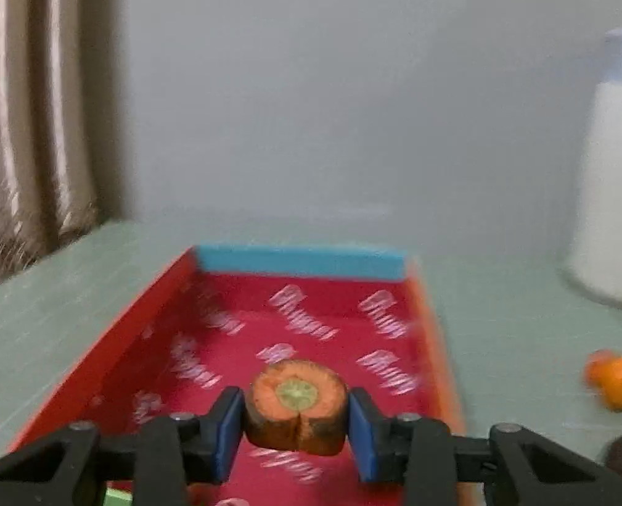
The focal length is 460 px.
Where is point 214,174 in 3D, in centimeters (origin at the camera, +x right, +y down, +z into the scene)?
(-13.5, -11.1, 63.3)

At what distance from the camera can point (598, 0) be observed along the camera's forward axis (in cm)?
41.6

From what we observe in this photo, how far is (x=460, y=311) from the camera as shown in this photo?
383 millimetres

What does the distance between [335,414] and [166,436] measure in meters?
0.056

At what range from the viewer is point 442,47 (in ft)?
1.629

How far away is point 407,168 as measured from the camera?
1.820 ft

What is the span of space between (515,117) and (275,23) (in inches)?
12.64

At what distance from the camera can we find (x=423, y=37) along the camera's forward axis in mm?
500

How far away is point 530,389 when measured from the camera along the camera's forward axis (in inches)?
10.85

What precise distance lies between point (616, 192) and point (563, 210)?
0.153 m

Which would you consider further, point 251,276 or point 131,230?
point 131,230

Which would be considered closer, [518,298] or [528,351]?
[528,351]

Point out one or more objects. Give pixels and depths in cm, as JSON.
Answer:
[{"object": "carrot chunk", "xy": [298, 405], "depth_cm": 13.0}, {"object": "red tray", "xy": [211, 296], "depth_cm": 36.2}]

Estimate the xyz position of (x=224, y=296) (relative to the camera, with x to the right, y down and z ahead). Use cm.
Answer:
(-6.9, 3.4, 36.2)

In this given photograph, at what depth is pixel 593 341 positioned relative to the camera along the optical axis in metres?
0.328

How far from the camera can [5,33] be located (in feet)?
1.583

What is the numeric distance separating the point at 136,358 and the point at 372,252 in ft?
0.602

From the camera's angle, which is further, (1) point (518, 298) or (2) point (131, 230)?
(2) point (131, 230)
